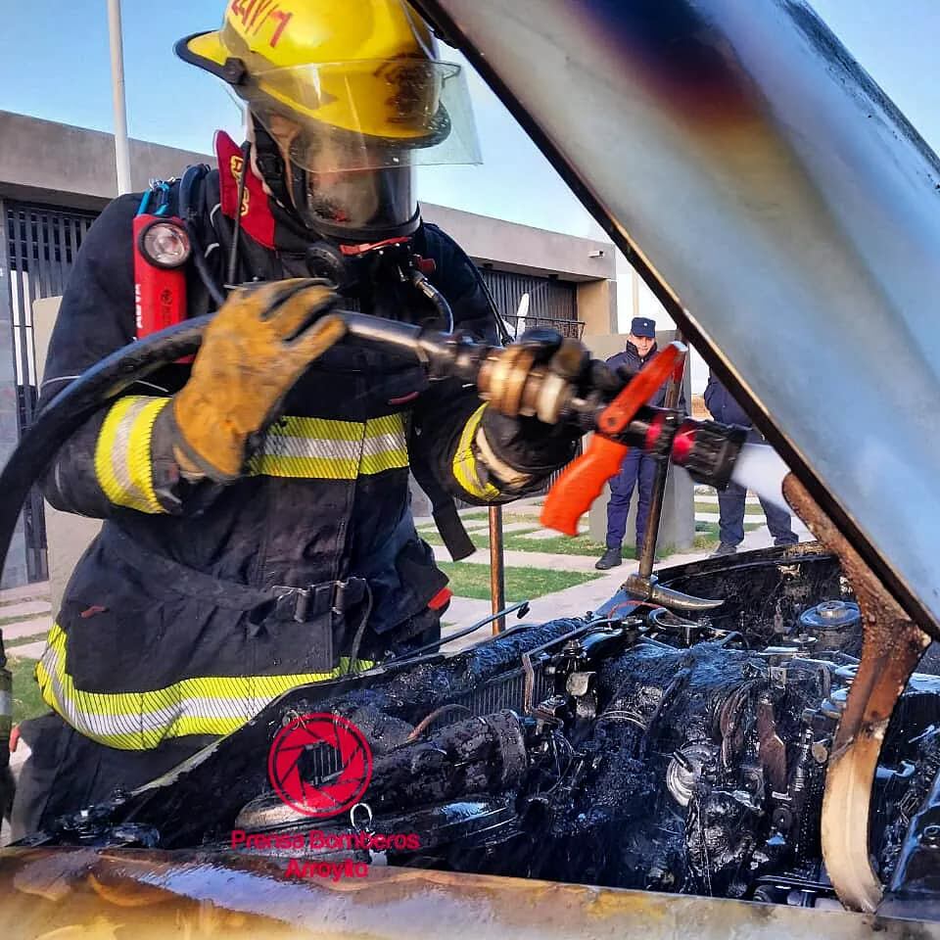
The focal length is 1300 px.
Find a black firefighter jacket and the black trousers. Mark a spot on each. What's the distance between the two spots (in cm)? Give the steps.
Black firefighter jacket: at (260, 532), depth ≈ 156.3 cm
Black trousers: at (82, 771), depth ≈ 153.1 cm
Gap across the image ≈ 34.6 cm
Depth gap = 156.3 - 153.1 = 3.2 cm
Straight-line distance = sqrt(gap across the image^2 + depth gap^2) = sqrt(34.6^2 + 3.2^2) = 34.7 cm
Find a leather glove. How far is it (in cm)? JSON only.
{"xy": [248, 372], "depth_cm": 127.8}
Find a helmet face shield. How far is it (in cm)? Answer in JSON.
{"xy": [368, 113], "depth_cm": 149.0}
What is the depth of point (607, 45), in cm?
96.7
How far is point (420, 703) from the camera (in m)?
1.48
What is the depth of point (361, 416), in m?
1.62
